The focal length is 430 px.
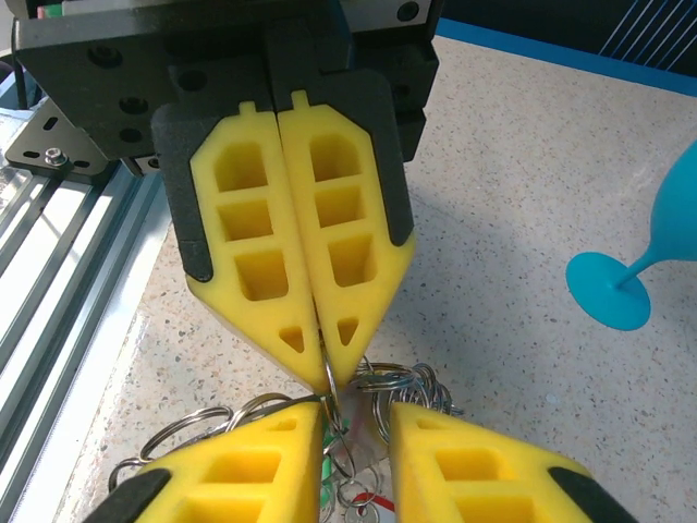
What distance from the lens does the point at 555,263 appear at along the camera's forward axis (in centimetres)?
35.9

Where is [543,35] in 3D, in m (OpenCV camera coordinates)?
(0.277, -0.329, 0.603)

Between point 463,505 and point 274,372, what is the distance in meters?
0.215

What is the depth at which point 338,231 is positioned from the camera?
94mm

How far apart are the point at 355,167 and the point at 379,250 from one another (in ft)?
0.066

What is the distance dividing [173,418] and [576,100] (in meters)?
0.548

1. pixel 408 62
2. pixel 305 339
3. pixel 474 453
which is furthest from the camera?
pixel 408 62

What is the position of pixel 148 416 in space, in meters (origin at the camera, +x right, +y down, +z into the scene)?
(-0.111, 0.083, 0.234)

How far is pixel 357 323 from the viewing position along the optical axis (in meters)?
0.096

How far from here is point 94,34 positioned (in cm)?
9.0

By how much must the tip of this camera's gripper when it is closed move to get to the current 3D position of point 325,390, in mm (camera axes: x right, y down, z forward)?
(-7, -7, 1)

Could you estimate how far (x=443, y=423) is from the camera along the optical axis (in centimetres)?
7.9

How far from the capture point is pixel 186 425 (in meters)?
0.228

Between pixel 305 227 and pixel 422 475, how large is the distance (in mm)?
54

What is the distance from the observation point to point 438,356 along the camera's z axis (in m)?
0.289

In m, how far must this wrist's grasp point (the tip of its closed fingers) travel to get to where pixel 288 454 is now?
0.028

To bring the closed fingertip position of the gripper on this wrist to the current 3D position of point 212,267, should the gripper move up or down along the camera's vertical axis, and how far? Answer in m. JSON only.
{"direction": "up", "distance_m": 0.034}

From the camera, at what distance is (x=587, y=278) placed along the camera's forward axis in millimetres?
353

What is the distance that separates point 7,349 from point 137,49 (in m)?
0.229

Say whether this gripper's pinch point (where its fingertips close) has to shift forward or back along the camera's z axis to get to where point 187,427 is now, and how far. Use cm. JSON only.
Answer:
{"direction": "forward", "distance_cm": 14.2}

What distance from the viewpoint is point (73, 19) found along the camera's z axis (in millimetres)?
91

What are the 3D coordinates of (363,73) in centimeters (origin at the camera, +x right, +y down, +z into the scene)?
(0.3, -4.4, 9.7)

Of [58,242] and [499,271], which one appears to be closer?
[58,242]

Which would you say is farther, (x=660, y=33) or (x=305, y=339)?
(x=660, y=33)

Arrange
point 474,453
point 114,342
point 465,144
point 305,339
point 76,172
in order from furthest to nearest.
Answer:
point 465,144
point 76,172
point 114,342
point 305,339
point 474,453

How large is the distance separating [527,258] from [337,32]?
302 mm

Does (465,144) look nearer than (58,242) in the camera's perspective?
No
